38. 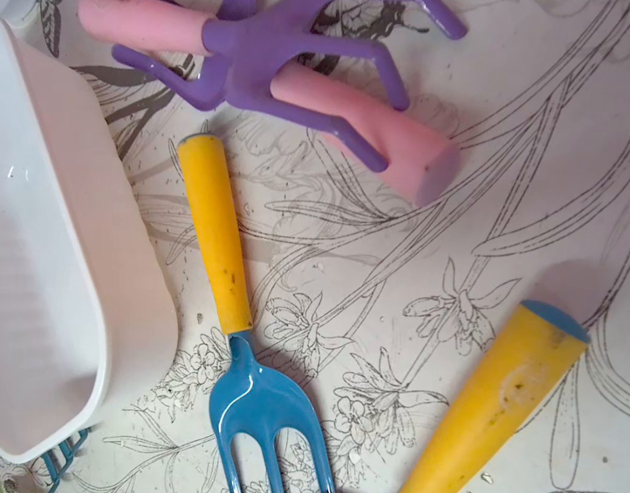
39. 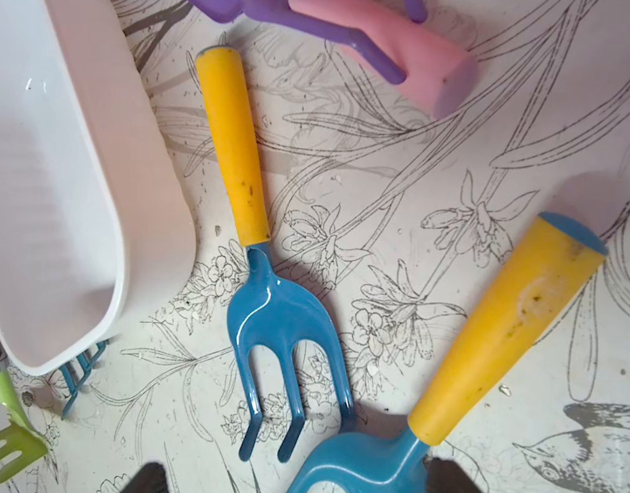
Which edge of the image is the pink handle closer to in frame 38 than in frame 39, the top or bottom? bottom
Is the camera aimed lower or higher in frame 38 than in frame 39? higher
